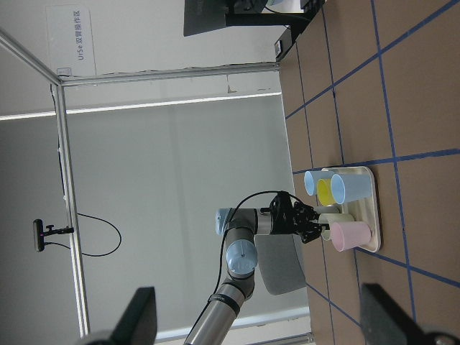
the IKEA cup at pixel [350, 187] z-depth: 80.7 cm
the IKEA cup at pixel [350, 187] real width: 6.6 cm
